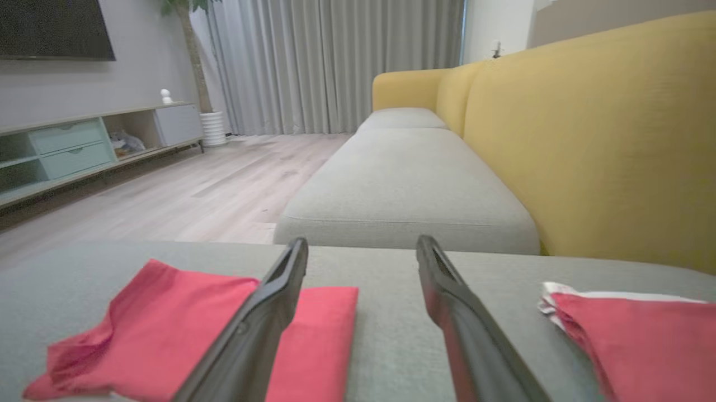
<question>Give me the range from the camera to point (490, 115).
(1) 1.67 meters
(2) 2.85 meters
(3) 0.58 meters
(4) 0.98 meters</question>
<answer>(4) 0.98 meters</answer>
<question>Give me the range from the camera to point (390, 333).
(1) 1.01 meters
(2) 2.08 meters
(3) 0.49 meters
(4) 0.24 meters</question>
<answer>(4) 0.24 meters</answer>
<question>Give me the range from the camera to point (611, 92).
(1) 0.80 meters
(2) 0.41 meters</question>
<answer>(2) 0.41 meters</answer>
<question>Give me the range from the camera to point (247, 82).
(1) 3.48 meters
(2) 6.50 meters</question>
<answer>(1) 3.48 meters</answer>
